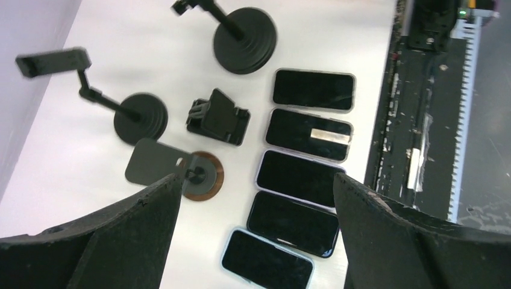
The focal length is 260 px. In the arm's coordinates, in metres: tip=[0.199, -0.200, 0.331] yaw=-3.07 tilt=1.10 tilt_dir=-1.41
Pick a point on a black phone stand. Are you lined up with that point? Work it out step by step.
Black phone stand: pixel (141, 118)
Going straight down, the gripper lands at: (289, 193)
Error right in the picture: about -0.285 m
Error up in the picture: about 0.149 m
Picture right, in the arm's axes = (cos(yaw), sin(yaw)) = (cos(-3.07), sin(-3.07)) = (-0.997, -0.072)
Picture up, in the arm's axes = (-sin(yaw), cos(yaw)) = (0.072, -0.997)
Move = error right * picture right + error up * picture up = -0.285 * (-0.997, -0.072) + 0.149 * (0.072, -0.997) = (0.295, -0.128) m
Target = tip + move = (0.199, -0.200) + (0.295, -0.128) = (0.494, -0.328) m
Distance to move = sqrt(0.295^2 + (-0.128)^2) = 0.322 m
Lined up (within 0.02 m)? 0.322 >= 0.02, so no
